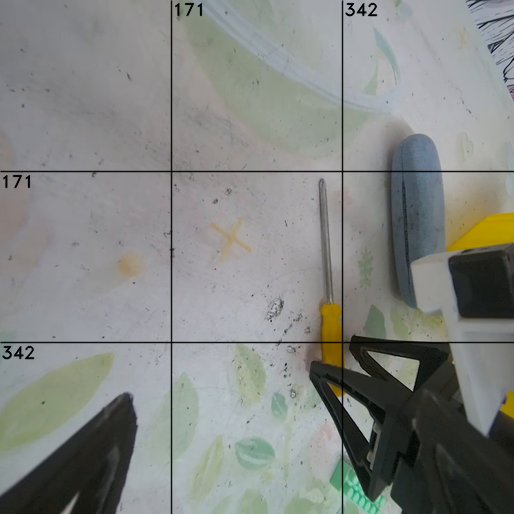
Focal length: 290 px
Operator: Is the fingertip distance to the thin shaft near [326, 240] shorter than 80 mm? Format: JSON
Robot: {"result": false}
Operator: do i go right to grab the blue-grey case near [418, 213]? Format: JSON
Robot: {"result": true}
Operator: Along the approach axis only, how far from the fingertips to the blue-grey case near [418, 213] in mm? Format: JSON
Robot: {"result_mm": 192}
